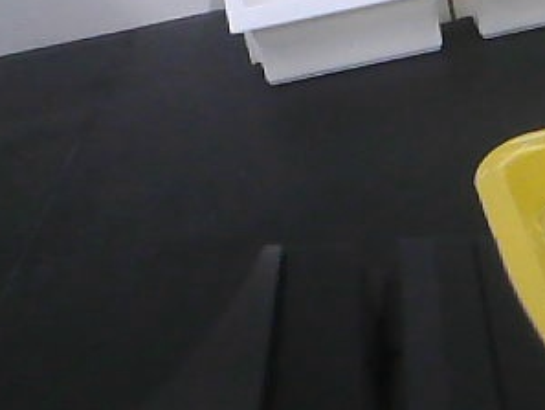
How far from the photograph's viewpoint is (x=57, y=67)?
810 mm

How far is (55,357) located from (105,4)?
18.93 inches

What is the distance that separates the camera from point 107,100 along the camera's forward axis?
0.71 metres

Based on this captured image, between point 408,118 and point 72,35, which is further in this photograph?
point 72,35

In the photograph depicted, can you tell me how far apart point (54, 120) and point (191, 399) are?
64.2 centimetres

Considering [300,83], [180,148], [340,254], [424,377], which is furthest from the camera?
[300,83]

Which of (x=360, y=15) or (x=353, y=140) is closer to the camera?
(x=353, y=140)

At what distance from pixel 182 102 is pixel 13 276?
20.2 cm

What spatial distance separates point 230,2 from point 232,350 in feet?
1.77

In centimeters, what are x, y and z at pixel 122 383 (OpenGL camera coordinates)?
(-6.3, -7.5, -41.1)

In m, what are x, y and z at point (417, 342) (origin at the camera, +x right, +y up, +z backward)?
(0.015, -0.014, -0.096)

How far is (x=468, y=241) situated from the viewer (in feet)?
0.38

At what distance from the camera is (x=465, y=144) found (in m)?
0.51

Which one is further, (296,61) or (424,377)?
(296,61)

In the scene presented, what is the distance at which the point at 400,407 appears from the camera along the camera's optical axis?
0.279 ft

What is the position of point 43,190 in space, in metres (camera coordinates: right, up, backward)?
(-0.145, 0.011, -0.605)

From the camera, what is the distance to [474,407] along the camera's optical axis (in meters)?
0.09

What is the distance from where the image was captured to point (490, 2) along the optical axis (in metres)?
0.61

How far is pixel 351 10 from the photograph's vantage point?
600mm

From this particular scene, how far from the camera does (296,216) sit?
0.49m

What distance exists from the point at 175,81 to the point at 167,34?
121 millimetres

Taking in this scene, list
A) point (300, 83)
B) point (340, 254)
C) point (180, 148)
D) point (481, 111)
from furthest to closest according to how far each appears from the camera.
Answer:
point (300, 83) → point (180, 148) → point (481, 111) → point (340, 254)
